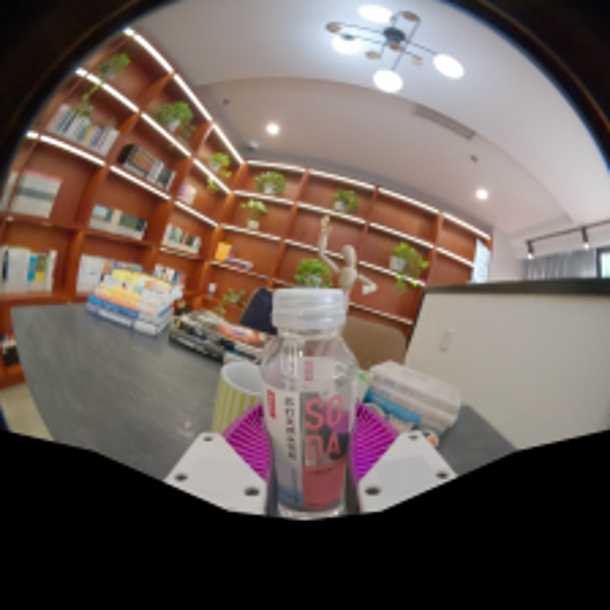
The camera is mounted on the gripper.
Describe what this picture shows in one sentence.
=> A gripper's view of a clear soda bottle at a grey table with books on it, in a room lined with lit wooden shelves of books and green plants.
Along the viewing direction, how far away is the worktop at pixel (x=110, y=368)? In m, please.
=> 0.27 meters
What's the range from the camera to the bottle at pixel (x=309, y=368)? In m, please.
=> 0.09 meters
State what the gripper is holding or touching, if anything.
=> The gripper appears to be holding a clear plastic bottle with a white cap.
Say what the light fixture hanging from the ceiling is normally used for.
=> Lighting up the room.
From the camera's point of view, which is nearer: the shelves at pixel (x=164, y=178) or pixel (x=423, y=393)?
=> pixel (x=423, y=393)
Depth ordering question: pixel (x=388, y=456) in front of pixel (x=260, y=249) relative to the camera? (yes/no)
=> yes
